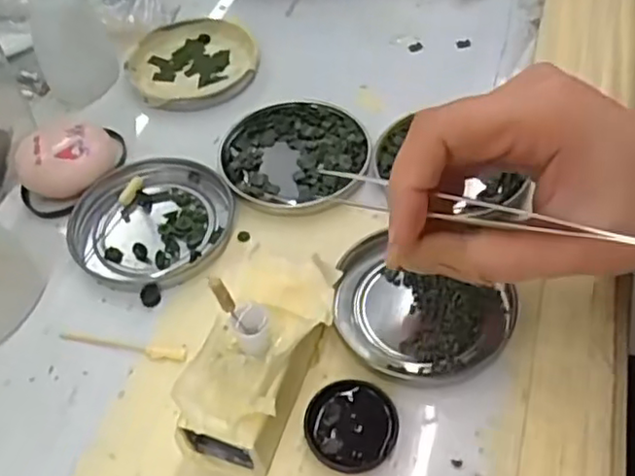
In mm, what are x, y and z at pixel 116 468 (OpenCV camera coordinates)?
(-78, 89, 258)

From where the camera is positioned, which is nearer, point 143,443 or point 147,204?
point 143,443

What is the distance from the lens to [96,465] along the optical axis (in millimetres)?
258

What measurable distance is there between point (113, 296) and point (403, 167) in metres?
0.16

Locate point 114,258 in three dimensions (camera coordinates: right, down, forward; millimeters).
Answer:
(-99, 10, 323)

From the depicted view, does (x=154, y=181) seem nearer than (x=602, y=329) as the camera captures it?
No

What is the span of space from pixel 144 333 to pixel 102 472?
6.2 cm

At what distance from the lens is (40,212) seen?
1.119 feet

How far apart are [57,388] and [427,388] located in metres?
0.15

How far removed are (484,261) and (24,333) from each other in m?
0.21

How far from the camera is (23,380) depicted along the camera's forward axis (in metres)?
0.28

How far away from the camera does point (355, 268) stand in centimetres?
30.5

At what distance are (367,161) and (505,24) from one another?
6.12 inches

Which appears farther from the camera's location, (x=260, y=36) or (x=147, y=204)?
(x=260, y=36)

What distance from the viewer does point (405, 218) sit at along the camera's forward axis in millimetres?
229

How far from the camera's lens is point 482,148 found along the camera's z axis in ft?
0.71

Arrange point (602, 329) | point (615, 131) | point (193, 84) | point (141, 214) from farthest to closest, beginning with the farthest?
1. point (193, 84)
2. point (141, 214)
3. point (602, 329)
4. point (615, 131)

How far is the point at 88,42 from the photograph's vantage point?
0.39 m

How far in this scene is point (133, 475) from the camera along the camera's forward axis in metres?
0.26

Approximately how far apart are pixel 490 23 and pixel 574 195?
235mm

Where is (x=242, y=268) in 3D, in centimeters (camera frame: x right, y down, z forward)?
(-3.1, 1.3, 27.8)

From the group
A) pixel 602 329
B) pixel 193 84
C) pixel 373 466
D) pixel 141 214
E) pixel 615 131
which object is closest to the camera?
pixel 615 131

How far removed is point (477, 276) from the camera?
9.32 inches
